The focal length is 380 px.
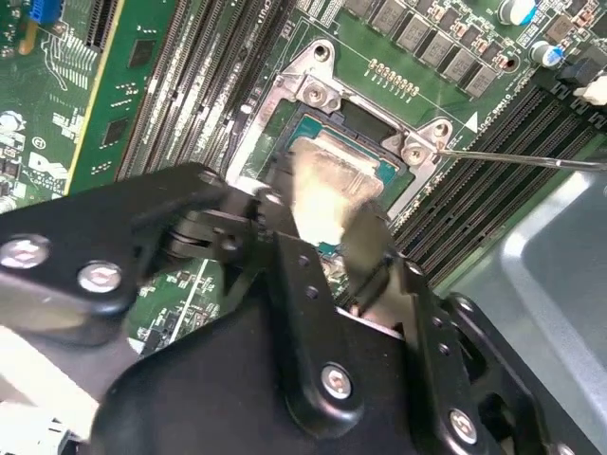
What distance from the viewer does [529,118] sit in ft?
0.478

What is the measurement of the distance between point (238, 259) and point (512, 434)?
0.080 m

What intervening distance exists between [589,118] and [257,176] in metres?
0.127

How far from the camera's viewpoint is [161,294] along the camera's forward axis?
20.1 cm

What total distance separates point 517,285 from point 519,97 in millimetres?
80

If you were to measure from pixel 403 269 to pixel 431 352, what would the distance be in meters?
0.040

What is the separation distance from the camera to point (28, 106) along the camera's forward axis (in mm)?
145

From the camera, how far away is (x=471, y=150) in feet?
0.508

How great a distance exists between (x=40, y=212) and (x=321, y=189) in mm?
97

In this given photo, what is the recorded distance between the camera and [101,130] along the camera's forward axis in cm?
12.3

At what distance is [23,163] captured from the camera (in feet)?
0.519

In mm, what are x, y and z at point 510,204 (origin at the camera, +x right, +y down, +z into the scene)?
(94, -10, 167)

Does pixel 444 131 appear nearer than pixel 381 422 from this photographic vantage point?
No

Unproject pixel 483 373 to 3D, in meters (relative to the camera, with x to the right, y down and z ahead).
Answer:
(0.048, 0.039, 0.098)

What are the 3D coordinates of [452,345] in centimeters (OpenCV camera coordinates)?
(3.6, 2.8, 8.9)

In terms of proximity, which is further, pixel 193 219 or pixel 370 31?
pixel 370 31

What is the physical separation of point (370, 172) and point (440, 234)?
51 millimetres

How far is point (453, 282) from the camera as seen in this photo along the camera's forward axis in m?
0.193

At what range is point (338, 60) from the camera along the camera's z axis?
135 mm

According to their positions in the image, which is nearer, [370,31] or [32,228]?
[32,228]

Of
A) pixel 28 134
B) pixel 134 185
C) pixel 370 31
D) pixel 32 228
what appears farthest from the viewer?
pixel 28 134

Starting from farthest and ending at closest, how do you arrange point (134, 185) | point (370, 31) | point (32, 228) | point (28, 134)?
point (28, 134) → point (370, 31) → point (134, 185) → point (32, 228)

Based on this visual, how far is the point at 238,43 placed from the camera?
0.431 feet
